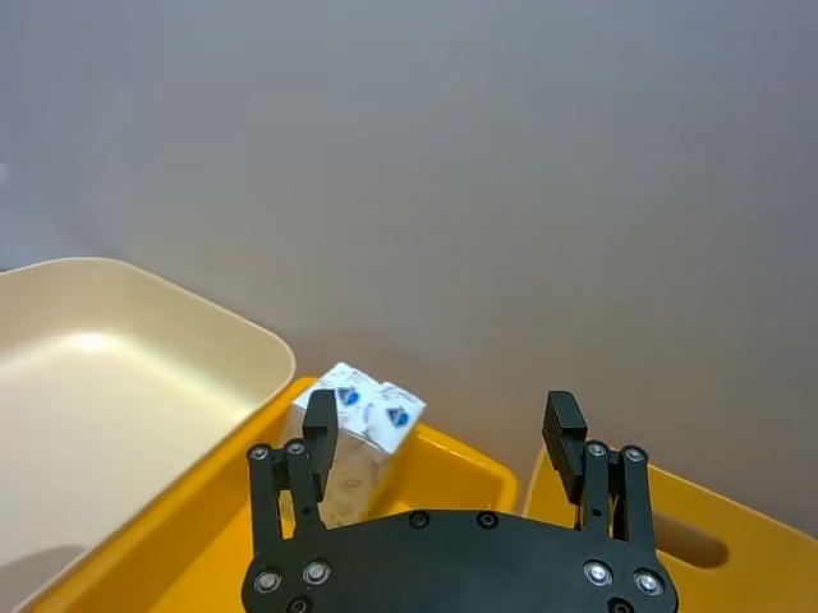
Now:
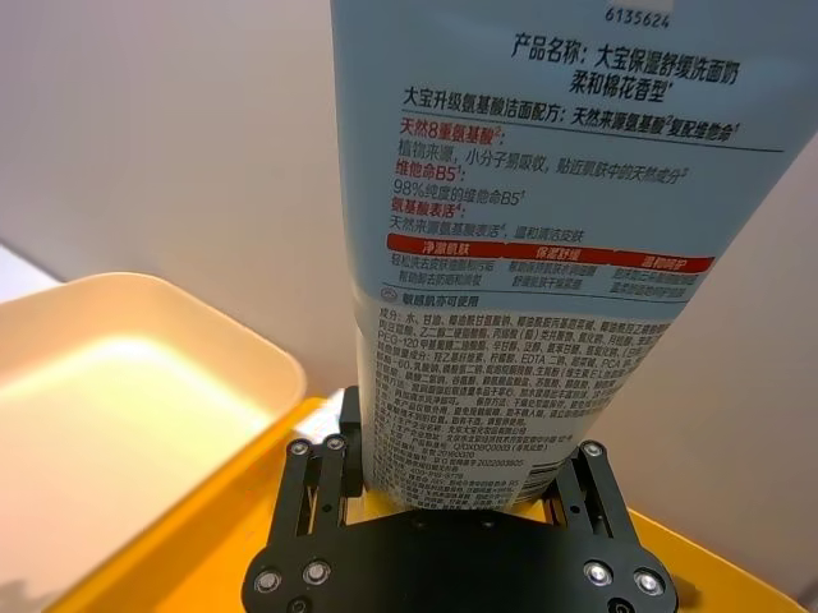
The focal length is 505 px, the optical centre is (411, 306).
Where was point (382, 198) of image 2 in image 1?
moved
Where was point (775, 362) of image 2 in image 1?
[791, 290]
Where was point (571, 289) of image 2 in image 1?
moved
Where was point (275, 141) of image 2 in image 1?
[248, 97]
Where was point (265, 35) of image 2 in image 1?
out of view
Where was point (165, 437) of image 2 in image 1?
[135, 432]
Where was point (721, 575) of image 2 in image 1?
[742, 522]
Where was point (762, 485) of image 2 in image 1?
[780, 424]
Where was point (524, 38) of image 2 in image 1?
out of view
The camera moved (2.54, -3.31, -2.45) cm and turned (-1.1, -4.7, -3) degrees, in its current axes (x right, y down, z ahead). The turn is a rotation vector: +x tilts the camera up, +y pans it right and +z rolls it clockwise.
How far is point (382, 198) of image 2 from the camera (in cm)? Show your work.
Same point in image 1: it moved, so can't triangulate
Depth by eye ≈ 7.1 cm
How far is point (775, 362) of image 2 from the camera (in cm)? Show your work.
Same point in image 1: (791, 290)
Lens distortion: small
Corrected for the turn = (791, 290) rotated by (1.1, 4.7, 3) degrees = (861, 301)
Disparity in x = 861 - 775 = 86 px
Pixels from centre = 861 - 411 = 450 px
Depth = (focal length · move right - pixels from centre · move ahead) / disparity = (505 · 2.54 - 450 · (-2.45)) / 86 = (1282.7 - (-1102.5)) / 86 = 2385.2 / 86 = 27.7 cm
